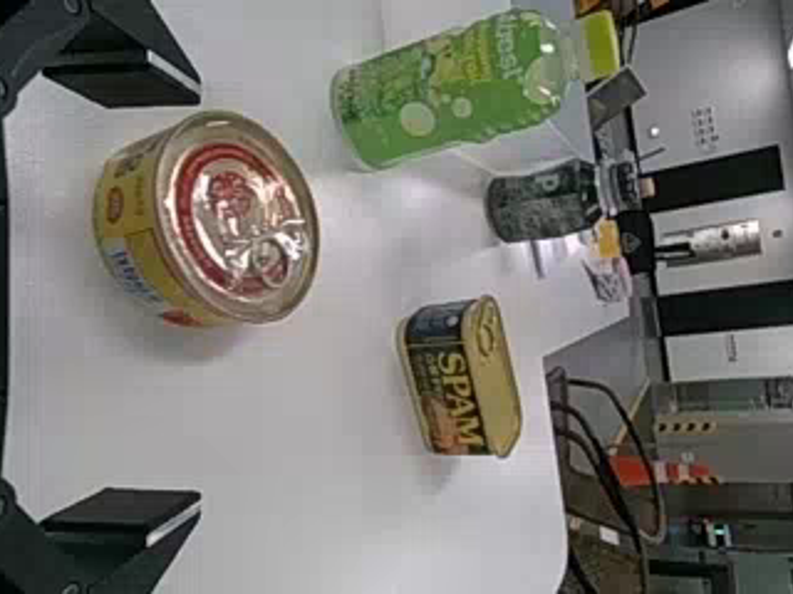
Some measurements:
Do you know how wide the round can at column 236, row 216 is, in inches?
3.0 inches
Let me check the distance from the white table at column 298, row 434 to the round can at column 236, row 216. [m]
0.107 meters
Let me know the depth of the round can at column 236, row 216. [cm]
18.5 centimeters
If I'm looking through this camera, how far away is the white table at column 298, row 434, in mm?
243 millimeters
